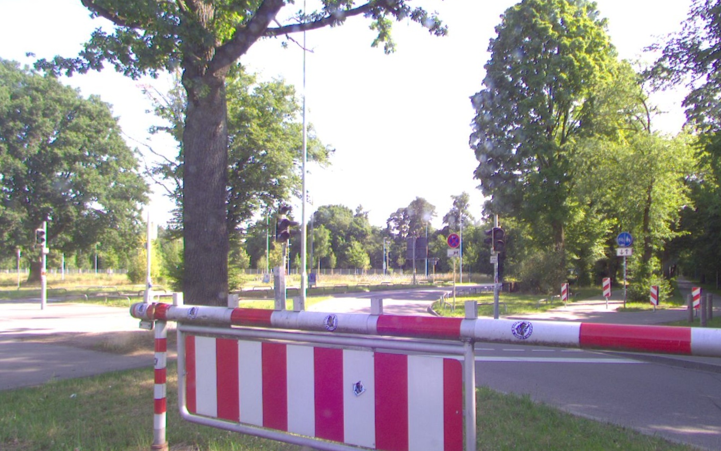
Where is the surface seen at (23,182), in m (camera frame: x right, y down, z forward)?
(-29.61, -3.53, 47.69)

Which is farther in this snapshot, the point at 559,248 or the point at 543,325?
the point at 559,248

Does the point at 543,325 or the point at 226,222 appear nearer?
the point at 226,222

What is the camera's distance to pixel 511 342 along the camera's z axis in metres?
12.6

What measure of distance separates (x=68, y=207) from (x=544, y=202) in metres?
39.3

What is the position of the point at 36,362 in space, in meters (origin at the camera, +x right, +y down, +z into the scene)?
(-5.03, 2.06, 8.25)

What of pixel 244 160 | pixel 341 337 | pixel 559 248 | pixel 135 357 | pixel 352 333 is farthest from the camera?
pixel 559 248

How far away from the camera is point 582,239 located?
149 feet

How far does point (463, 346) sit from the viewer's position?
11.5 m

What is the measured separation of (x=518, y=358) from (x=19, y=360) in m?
8.57

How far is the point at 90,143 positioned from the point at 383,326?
142 ft

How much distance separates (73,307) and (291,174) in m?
11.8

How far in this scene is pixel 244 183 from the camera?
28357 mm

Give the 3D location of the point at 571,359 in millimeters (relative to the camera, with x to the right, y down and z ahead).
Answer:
(4177, 2527, 9965)

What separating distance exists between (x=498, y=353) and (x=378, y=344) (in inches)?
100

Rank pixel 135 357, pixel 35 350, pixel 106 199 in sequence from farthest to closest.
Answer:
pixel 106 199 > pixel 35 350 > pixel 135 357

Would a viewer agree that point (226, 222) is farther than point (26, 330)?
No

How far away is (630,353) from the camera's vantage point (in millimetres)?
10513

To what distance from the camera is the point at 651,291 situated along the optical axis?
2048 centimetres

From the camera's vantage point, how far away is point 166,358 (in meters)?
8.49

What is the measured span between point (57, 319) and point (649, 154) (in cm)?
2750

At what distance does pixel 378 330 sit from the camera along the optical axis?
14442 millimetres

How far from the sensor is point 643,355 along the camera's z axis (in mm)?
10300
